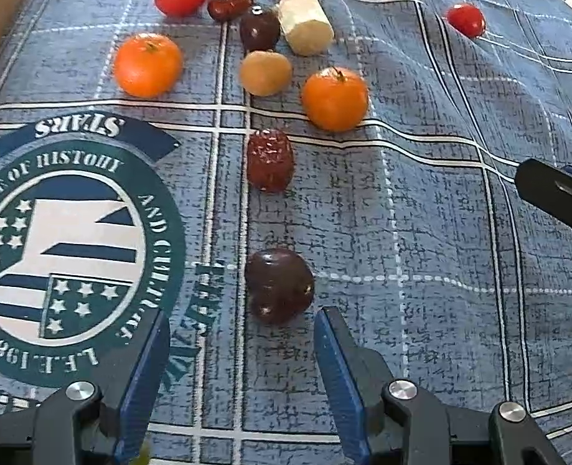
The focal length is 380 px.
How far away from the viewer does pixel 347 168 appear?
0.193 metres

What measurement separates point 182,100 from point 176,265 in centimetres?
9.2

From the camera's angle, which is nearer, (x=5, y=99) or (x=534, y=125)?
(x=5, y=99)

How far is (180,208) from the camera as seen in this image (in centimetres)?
16.8

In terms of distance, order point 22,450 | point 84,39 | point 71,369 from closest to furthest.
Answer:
point 22,450, point 71,369, point 84,39

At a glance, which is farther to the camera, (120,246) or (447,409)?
(120,246)

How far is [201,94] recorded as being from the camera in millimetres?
195

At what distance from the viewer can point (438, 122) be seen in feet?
0.685

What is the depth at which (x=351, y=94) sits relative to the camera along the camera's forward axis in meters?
0.180

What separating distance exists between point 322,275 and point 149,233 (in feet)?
0.256

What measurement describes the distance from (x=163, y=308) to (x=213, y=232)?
0.040 metres

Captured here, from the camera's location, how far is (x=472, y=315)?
6.77 inches

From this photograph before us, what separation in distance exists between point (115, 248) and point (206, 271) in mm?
41

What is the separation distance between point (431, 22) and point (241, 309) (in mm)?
253

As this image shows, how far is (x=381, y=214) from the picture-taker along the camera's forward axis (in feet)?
0.589

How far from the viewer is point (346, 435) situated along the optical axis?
8.0 cm

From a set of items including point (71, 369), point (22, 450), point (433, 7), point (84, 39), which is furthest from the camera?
point (433, 7)

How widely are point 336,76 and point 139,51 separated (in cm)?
9.9

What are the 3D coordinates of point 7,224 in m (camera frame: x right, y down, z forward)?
(-0.130, -0.003, 0.147)

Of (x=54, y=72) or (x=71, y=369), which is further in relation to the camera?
(x=54, y=72)

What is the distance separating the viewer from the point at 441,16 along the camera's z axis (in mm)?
277

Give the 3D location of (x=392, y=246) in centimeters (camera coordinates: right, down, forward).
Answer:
(4.9, 0.7, 17.3)

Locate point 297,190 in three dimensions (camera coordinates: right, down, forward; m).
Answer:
(0.005, -0.020, 0.184)
